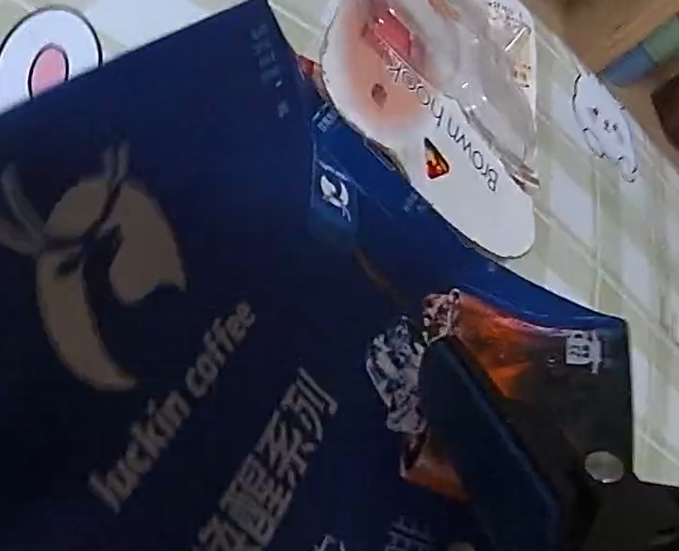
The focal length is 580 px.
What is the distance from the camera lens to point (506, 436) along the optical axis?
9.5 centimetres

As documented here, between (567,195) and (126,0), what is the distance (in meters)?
0.214

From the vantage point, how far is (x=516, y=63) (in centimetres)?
24.8

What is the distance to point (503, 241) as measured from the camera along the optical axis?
0.206m

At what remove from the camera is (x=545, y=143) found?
0.268 m

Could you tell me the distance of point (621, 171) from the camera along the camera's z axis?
0.317 metres

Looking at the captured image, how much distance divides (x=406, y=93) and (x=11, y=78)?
0.129 meters

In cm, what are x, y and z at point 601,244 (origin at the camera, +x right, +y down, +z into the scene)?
(13.5, -1.1, 27.3)

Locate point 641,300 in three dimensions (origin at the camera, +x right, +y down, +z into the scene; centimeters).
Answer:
(16.7, 1.9, 28.6)

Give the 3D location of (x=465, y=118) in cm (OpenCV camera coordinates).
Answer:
(4.9, -5.7, 21.0)

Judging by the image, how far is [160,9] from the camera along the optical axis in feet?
0.530

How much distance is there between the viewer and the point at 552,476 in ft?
0.270

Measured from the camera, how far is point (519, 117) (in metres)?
0.232

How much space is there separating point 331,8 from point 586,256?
0.534 feet

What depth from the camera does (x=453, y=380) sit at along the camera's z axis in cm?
11.5
